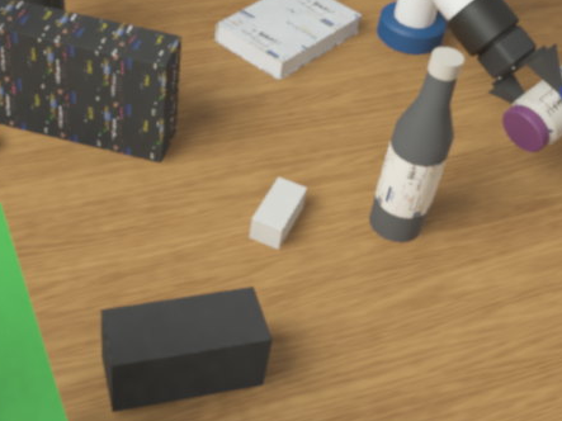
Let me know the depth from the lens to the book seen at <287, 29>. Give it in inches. Approx. 47 inches.
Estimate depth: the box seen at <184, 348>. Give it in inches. Approx. 30 inches.
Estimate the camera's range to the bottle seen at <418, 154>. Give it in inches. Approx. 35 inches.
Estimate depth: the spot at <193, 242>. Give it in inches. Approx. 37 inches.
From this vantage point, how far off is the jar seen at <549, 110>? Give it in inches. Approx. 39 inches.
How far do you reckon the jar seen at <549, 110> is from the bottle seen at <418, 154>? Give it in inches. Approx. 8 inches.
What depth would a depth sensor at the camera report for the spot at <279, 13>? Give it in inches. Approx. 48 inches.
